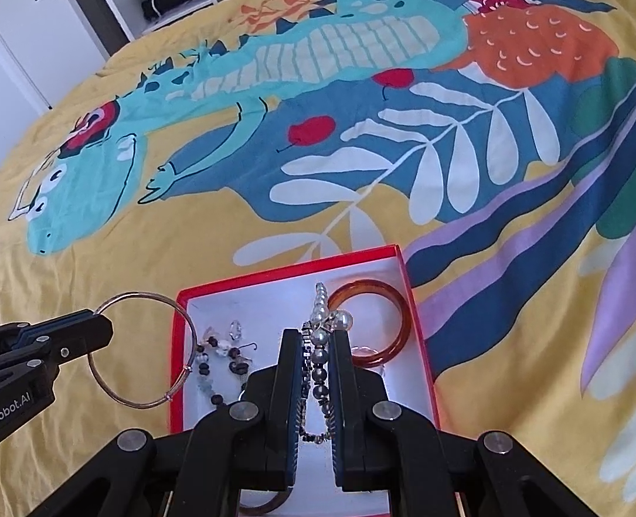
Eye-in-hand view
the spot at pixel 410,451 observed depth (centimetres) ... 6.6
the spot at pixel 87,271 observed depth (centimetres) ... 42.9
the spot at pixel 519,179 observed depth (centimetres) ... 30.6
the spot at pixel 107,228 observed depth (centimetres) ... 45.2
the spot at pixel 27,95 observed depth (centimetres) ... 164.9
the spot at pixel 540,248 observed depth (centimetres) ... 26.7
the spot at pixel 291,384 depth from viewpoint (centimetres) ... 9.1
